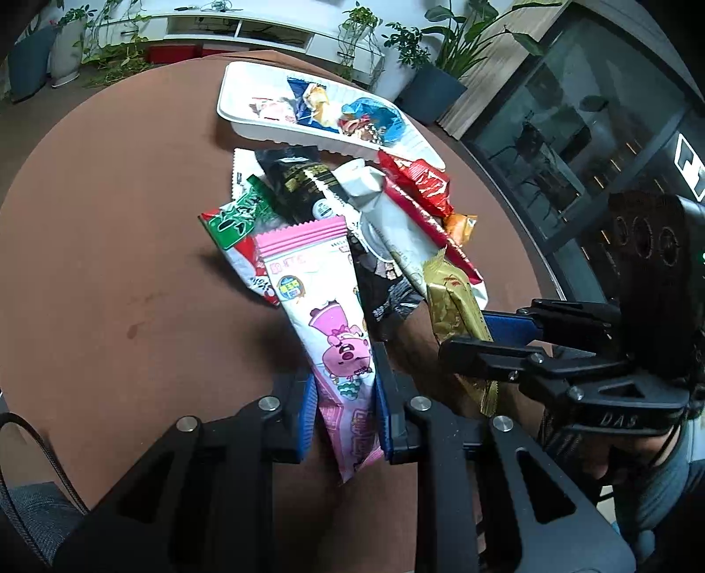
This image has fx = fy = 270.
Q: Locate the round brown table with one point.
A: column 110, row 264
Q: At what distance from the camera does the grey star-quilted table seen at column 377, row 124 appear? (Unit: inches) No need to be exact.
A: grey star-quilted table not visible
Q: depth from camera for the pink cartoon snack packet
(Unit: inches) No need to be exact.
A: roughly 4 inches
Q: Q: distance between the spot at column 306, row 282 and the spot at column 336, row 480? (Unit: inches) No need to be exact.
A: roughly 4 inches
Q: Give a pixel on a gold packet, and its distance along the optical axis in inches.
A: column 458, row 317, 5 inches
